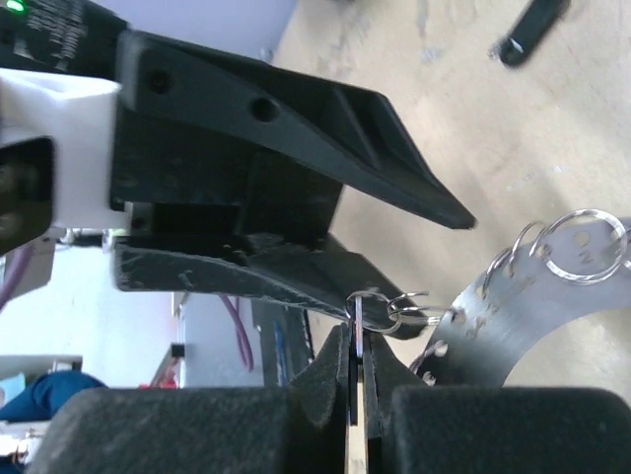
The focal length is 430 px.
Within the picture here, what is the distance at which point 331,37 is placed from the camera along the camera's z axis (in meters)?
0.48

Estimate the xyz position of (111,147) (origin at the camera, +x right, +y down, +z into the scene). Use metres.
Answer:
(-0.071, -0.031, 0.159)

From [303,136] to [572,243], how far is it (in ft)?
0.30

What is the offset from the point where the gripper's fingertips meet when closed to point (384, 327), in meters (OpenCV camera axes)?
(0.011, 0.005, 0.011)

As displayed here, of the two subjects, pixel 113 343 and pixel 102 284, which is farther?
pixel 102 284

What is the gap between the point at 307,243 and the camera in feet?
0.66

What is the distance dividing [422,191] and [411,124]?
0.19 metres

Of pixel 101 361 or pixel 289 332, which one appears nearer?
pixel 289 332

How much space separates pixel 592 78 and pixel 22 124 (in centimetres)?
23.8

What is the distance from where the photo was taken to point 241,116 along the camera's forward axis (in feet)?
0.47

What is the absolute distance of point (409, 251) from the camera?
12.00 inches

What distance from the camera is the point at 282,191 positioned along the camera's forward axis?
0.19 metres

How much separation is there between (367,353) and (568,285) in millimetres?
66

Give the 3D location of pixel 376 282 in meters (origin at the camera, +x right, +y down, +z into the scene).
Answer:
(0.026, 0.020, 0.183)

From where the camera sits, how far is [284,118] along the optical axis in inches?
5.63

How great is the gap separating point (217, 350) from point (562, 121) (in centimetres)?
60.6

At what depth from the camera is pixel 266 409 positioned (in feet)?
0.11

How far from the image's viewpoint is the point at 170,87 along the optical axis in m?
0.14

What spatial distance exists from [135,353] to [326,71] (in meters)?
2.65

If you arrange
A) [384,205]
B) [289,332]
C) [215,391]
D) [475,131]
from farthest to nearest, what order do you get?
[289,332] > [384,205] > [475,131] > [215,391]

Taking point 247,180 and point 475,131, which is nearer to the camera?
point 247,180

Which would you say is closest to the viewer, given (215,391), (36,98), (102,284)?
(215,391)

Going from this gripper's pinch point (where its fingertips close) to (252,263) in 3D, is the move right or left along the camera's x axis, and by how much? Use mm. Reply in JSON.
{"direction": "left", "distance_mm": 39}

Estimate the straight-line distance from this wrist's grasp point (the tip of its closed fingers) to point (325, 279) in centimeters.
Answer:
3.3

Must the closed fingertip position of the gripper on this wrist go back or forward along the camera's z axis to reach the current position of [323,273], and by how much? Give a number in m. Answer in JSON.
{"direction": "forward", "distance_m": 0.033}

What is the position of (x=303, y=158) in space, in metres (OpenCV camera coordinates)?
(-0.004, -0.027, 0.147)

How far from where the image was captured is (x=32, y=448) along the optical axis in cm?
94.2
